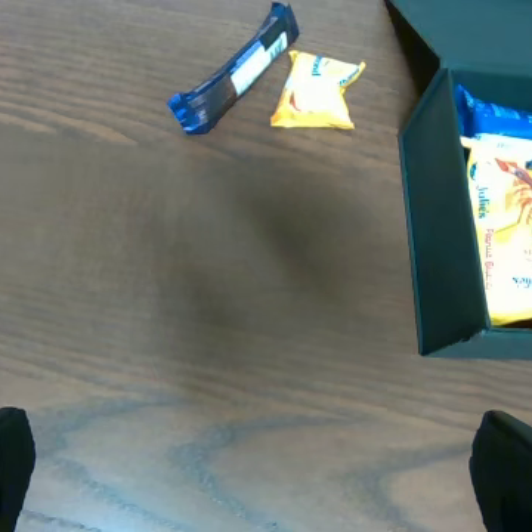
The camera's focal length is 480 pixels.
Operator: Need depth of the dark blue snack packet near x=197, y=105 from the camera. Answer in inches. Digits only.
Robot: 13.9
Operator: Could you tell me the side and height adjustment to line the gripper up with the dark blue snack packet near x=197, y=105? Answer in inches. Digits only. Use signs: + is left and up.
Robot: (1.5, 0.9)
Operator: Along the hand's own axes, what displacement gets it to the yellow cheese packet near x=312, y=105? Answer in inches. Digits only. Use signs: + is left and up and forward.
Robot: (-1.9, 0.9, 12.2)
